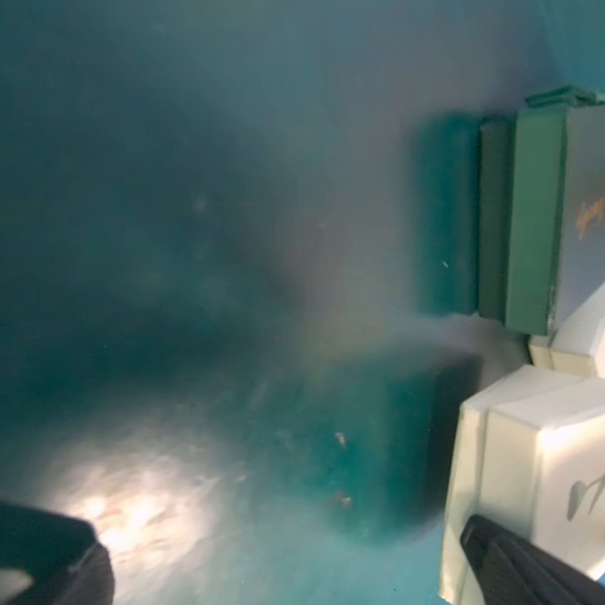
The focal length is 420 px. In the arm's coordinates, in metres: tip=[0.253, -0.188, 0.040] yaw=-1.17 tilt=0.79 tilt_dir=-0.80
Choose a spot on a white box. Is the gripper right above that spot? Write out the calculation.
White box: pixel (551, 427)
Spot straight below the gripper: (229, 484)
Offset right in the picture ≈ 0.095 m
Offset up in the picture ≈ 0.001 m
Picture right, in the arm's axes = (cos(yaw), sin(yaw)) = (cos(-1.17), sin(-1.17)) = (0.390, -0.921)
Picture up, in the arm's axes = (-sin(yaw), cos(yaw)) = (0.921, 0.390)
Move = offset right * picture right + offset up * picture up = 0.095 * (0.390, -0.921) + 0.001 * (0.921, 0.390) = (0.038, -0.087) m
Goal = tip + move = (0.253, -0.188) + (0.038, -0.087) = (0.291, -0.275) m
Length of the move = sqrt(0.038^2 + (-0.087)^2) = 0.095 m
Lined up (within 0.02 m)? 0.095 >= 0.02, so no
